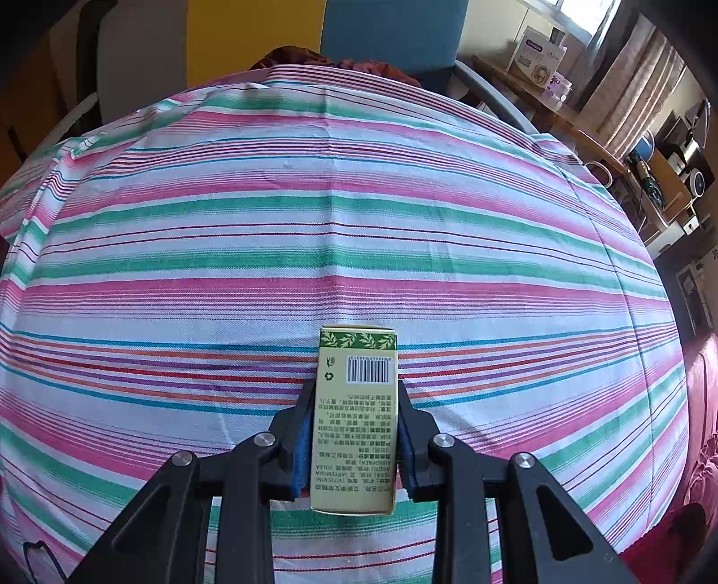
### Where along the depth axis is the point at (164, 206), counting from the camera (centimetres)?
15.1cm

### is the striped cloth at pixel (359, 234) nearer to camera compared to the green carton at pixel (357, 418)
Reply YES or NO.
NO

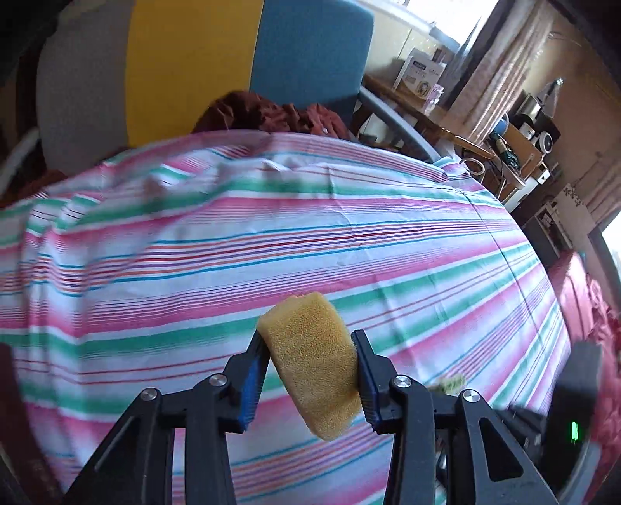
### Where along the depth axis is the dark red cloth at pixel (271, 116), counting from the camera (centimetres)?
37.5cm

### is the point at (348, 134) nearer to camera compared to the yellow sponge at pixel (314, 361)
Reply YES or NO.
NO

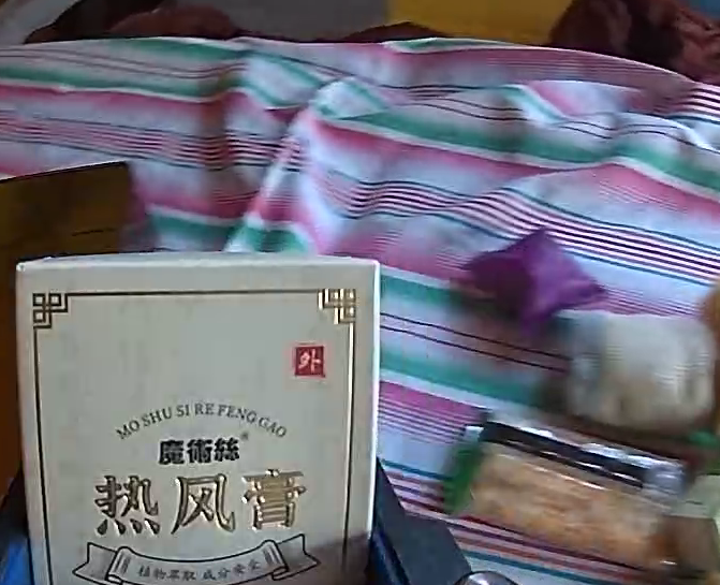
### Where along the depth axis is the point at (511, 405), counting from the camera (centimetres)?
30.5cm

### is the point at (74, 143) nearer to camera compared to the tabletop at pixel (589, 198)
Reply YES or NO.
NO

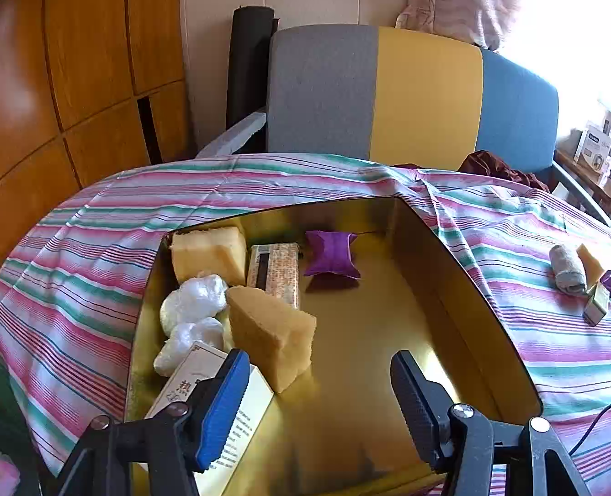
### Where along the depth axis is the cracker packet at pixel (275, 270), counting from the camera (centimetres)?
27.5cm

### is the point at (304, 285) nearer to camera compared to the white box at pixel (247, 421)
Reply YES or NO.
NO

